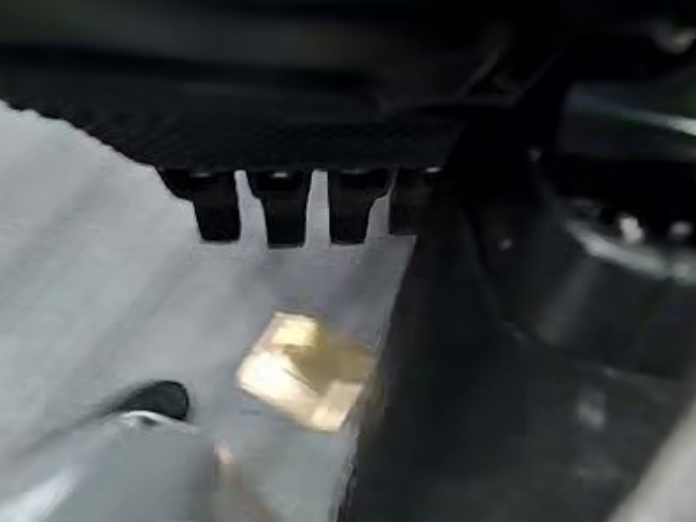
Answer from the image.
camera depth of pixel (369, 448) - 7.3 centimetres
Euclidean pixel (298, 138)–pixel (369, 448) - 4.3 centimetres
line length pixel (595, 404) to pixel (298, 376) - 56.8 centimetres
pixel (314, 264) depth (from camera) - 65.5 centimetres
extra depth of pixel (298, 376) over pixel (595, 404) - 55.0 centimetres
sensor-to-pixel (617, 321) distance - 4.9 centimetres
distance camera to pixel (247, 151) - 7.9 centimetres
